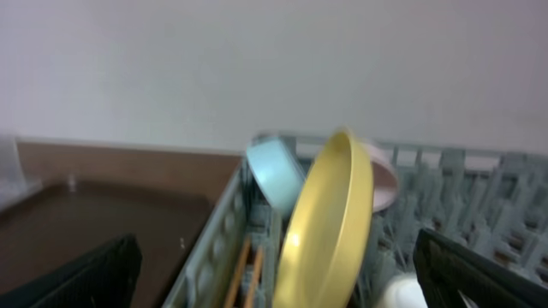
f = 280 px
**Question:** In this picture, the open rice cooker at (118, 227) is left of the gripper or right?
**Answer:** no open rice cooker in this image

